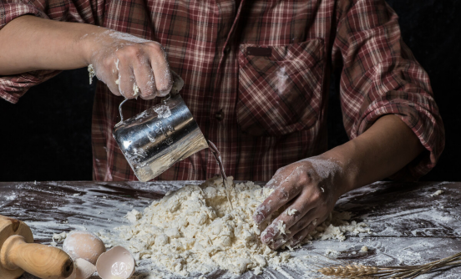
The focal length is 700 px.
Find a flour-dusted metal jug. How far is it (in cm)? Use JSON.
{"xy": [159, 137], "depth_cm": 84.6}
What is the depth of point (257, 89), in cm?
112.8
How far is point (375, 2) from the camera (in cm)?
113.9
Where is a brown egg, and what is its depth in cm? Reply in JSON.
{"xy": [83, 246], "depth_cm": 82.4}
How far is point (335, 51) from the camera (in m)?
1.184
